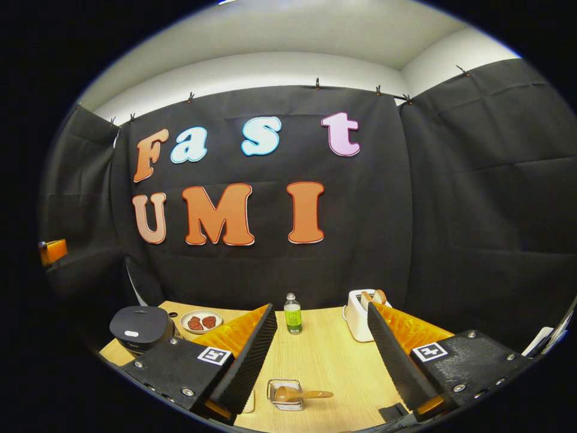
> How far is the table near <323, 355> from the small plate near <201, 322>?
In the real scene, the table near <323, 355> and the small plate near <201, 322> are separated by 55.7 centimeters, point to point.
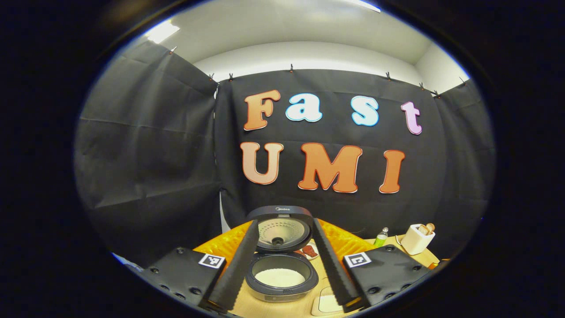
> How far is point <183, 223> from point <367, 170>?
In the real scene, point <183, 223> and point <367, 170> are separated by 121.4 centimeters, point to point.
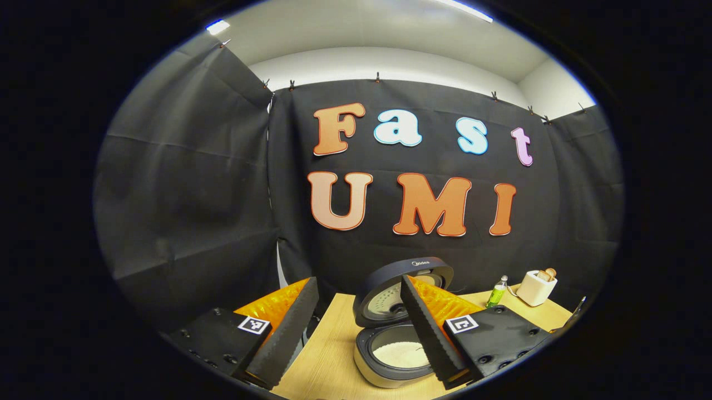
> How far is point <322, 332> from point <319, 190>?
In the real scene, point <322, 332> and point <319, 190> are separated by 74.5 centimeters, point to point.
